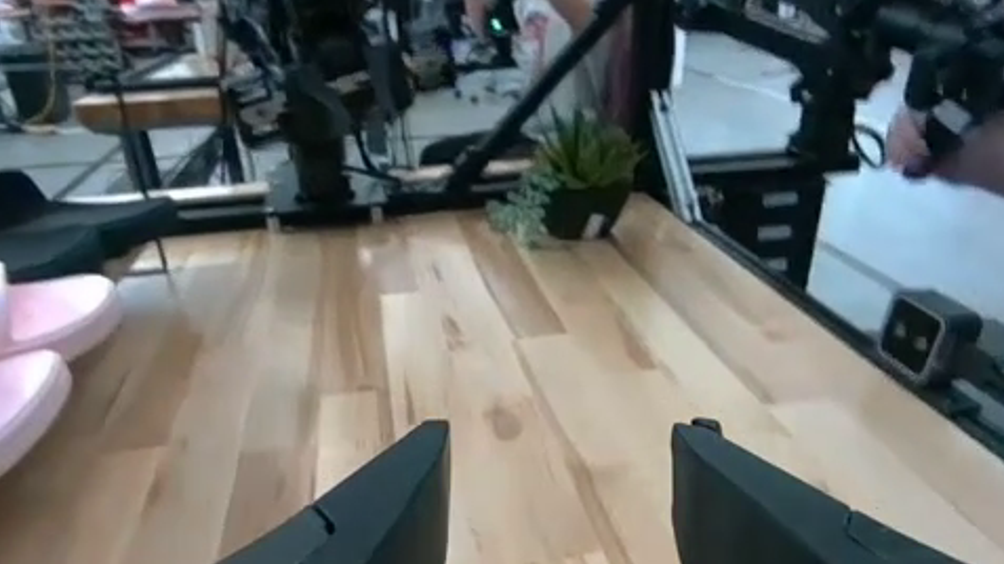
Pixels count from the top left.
**Question:** To close the gap between the black slide located at <3, 196> and the plant located at <592, 154> by moving only the black slide located at <3, 196>, which way should the arm slide it in the image, right or left?
**Answer:** right

**Question:** Moving from the black slide located at <3, 196> to the plant located at <592, 154>, does the horizontal pixel coordinate increase?
**Answer:** yes

